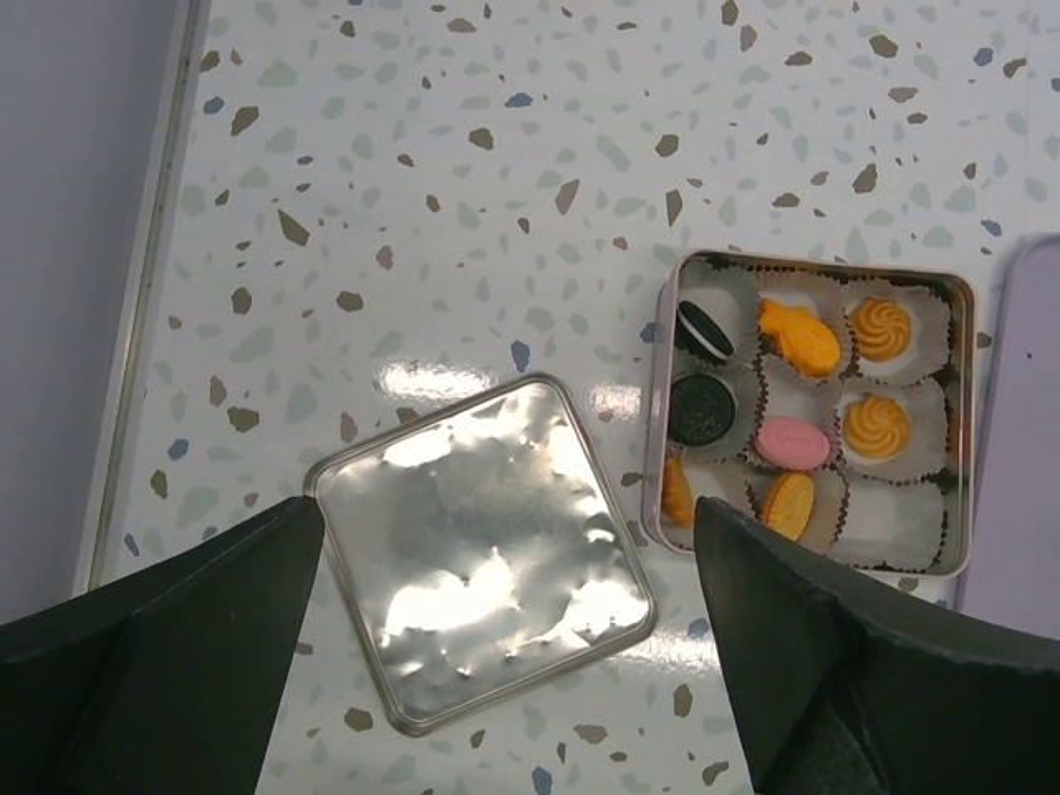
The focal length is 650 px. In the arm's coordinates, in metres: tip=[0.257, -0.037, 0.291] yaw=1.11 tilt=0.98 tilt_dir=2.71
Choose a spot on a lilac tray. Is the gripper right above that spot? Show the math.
Lilac tray: at (1011, 587)
Going straight down, the gripper lands at: (537, 500)
Offset right in the picture ~ 0.306 m
Offset up in the picture ~ -0.055 m
Picture right, in the arm's axes = (cos(yaw), sin(yaw)) = (cos(1.11), sin(1.11)) = (0.445, 0.896)
Picture up, in the arm's axes = (-sin(yaw), cos(yaw)) = (-0.896, 0.445)
Move = offset right * picture right + offset up * picture up = 0.306 * (0.445, 0.896) + (-0.055) * (-0.896, 0.445) = (0.185, 0.250) m
New position = tip + move = (0.257, -0.037) + (0.185, 0.250) = (0.442, 0.213) m
Length of the move = sqrt(0.185**2 + 0.250**2) = 0.311 m
Lined up (within 0.02 m)? 0.311 >= 0.02, so no
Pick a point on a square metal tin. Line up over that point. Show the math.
Square metal tin: at (491, 575)
Going straight down, the gripper lands at: (537, 500)
Offset right in the picture ~ -0.030 m
Offset up in the picture ~ -0.048 m
Picture right, in the arm's axes = (cos(yaw), sin(yaw)) = (cos(1.11), sin(1.11)) = (0.445, 0.896)
Picture up, in the arm's axes = (-sin(yaw), cos(yaw)) = (-0.896, 0.445)
Move = offset right * picture right + offset up * picture up = -0.030 * (0.445, 0.896) + (-0.048) * (-0.896, 0.445) = (0.030, -0.048) m
New position = tip + move = (0.257, -0.037) + (0.030, -0.048) = (0.287, -0.085) m
Length of the move = sqrt(0.030**2 + (-0.048)**2) = 0.057 m
Lined up already (within 0.02 m)? 0.057 >= 0.02, so no
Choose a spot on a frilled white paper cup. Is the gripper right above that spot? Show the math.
Frilled white paper cup: at (925, 356)
Going straight down, the gripper lands at: (537, 500)
Offset right in the picture ~ 0.251 m
Offset up in the picture ~ 0.092 m
Picture right, in the arm's axes = (cos(yaw), sin(yaw)) = (cos(1.11), sin(1.11)) = (0.445, 0.896)
Picture up, in the arm's axes = (-sin(yaw), cos(yaw)) = (-0.896, 0.445)
Move = offset right * picture right + offset up * picture up = 0.251 * (0.445, 0.896) + 0.092 * (-0.896, 0.445) = (0.029, 0.266) m
New position = tip + move = (0.257, -0.037) + (0.029, 0.266) = (0.286, 0.229) m
Length of the move = sqrt(0.029**2 + 0.266**2) = 0.268 m
Lined up (within 0.02 m)? 0.268 >= 0.02, so no
